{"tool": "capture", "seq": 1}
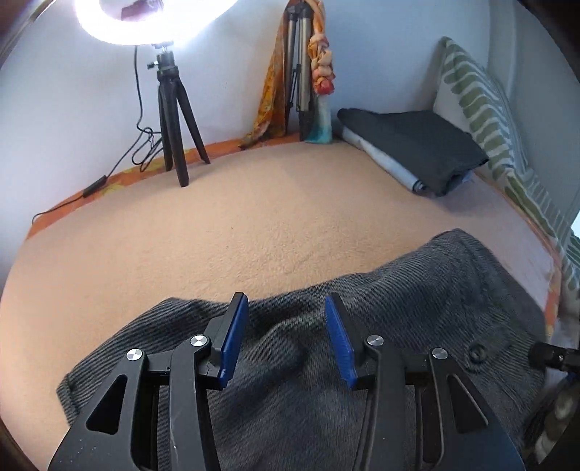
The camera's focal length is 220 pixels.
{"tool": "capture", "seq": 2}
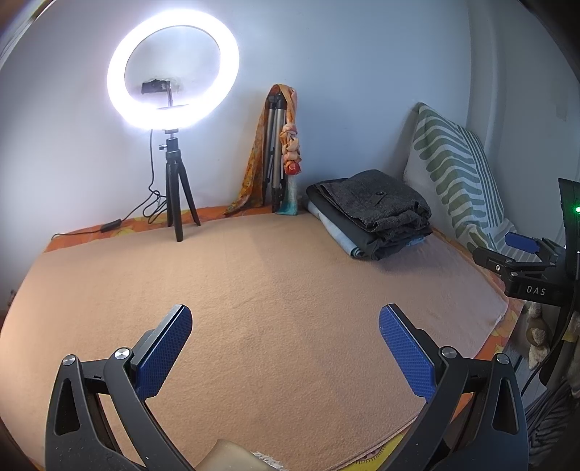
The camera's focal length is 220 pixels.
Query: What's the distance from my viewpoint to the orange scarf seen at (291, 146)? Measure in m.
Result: 0.462 meters
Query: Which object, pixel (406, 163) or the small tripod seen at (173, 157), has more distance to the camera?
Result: pixel (406, 163)
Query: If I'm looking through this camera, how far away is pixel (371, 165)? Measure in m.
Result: 0.692 meters
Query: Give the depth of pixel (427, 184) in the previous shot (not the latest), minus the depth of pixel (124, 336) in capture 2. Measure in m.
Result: 0.053 meters
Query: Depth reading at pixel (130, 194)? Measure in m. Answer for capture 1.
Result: 0.294 meters
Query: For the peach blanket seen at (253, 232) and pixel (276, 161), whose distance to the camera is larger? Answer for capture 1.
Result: pixel (276, 161)
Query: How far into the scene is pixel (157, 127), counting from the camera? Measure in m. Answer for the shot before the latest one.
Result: 0.335 meters
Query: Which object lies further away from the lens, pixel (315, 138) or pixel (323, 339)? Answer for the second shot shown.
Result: pixel (315, 138)
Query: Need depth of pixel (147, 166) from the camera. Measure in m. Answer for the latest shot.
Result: 0.439 meters
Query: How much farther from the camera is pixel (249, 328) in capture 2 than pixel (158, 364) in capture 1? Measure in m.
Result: 0.208 meters
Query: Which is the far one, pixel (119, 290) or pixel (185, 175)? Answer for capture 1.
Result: pixel (185, 175)
